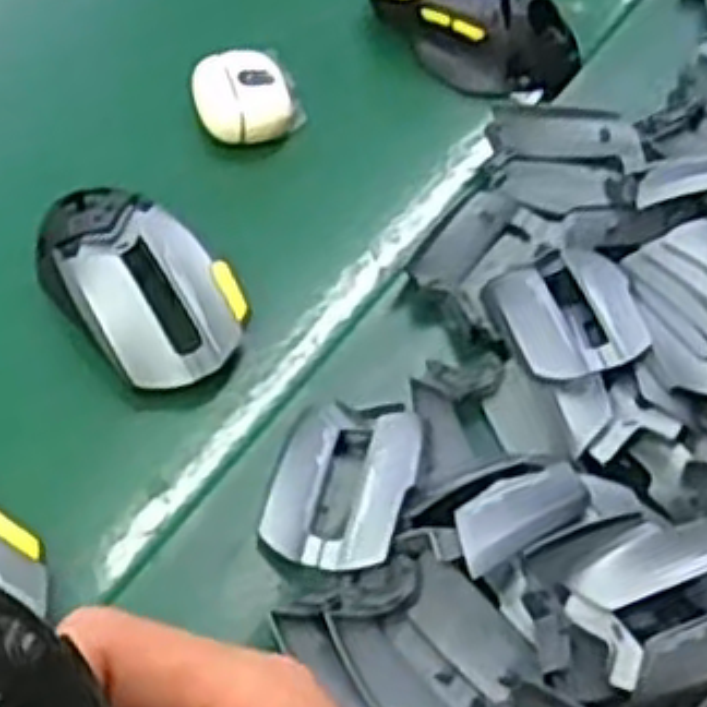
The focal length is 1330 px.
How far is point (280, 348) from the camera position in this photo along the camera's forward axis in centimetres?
59.7

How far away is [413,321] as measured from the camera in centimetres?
60.4

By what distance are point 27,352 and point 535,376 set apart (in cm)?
22.4

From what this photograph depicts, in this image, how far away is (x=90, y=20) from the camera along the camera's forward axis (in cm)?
68.3

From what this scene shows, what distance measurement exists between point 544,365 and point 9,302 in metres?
0.237

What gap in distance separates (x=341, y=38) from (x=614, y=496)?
0.976ft

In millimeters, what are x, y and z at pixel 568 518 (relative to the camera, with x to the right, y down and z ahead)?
(82, 63, 516)

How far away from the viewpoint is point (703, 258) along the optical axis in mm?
574

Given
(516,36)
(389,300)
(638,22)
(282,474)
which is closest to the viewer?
(282,474)

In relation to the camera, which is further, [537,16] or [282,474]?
[537,16]

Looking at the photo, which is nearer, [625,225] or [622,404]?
[622,404]

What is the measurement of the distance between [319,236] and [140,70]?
13.1cm

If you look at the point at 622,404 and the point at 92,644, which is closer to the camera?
the point at 92,644

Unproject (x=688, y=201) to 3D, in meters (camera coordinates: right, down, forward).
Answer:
(0.146, -0.066, 0.590)

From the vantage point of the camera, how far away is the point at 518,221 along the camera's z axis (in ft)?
2.049

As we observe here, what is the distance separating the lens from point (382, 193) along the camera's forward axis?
2.110ft

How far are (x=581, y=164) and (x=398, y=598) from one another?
256 millimetres

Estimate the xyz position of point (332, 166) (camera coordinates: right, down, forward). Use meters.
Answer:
(-0.010, -0.092, 0.652)

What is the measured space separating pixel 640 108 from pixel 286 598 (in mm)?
379

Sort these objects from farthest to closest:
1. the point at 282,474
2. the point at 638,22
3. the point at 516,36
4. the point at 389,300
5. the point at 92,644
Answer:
the point at 638,22 > the point at 516,36 > the point at 389,300 > the point at 282,474 > the point at 92,644

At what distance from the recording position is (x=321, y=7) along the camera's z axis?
0.710 metres

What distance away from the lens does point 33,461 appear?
23.24 inches

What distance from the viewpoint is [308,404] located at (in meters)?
0.547
